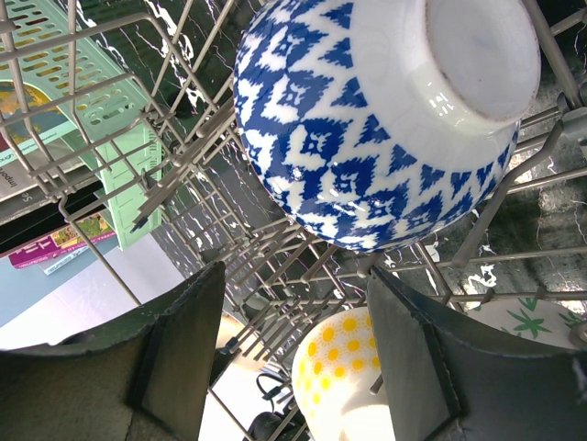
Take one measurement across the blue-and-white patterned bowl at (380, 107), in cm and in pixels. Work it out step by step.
True span ≈ 9.6 cm
Edge pixels: (239, 125), (518, 125)
Span in pixels = 518 − 239 = 279 px
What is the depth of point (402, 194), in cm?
11.0
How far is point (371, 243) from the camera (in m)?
0.134
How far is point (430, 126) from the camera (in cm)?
10.1
